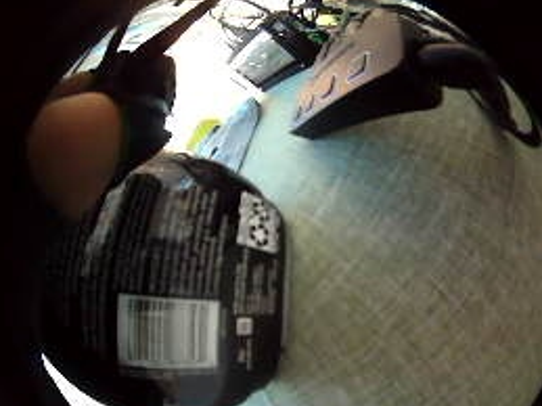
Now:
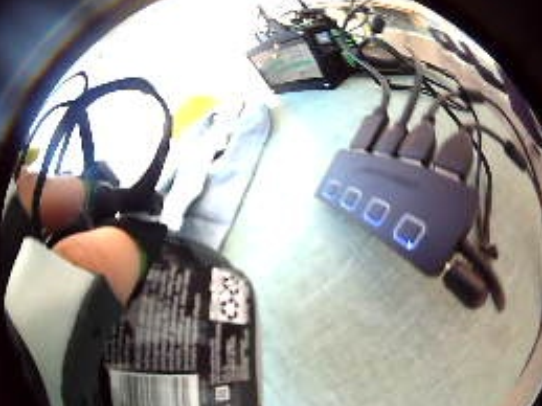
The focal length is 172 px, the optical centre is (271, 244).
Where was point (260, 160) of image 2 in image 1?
[251, 140]
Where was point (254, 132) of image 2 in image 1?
[244, 120]
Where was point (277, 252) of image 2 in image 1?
hidden
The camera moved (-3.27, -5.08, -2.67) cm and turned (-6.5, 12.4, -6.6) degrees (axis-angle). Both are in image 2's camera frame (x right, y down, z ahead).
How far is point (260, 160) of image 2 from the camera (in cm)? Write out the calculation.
In image 1: (251, 140)
Lens distortion: too large to triangulate
Depth ≈ 18.9 cm
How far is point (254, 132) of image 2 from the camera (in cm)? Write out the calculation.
In image 1: (244, 120)
Lens distortion: too large to triangulate
Depth ≈ 19.3 cm
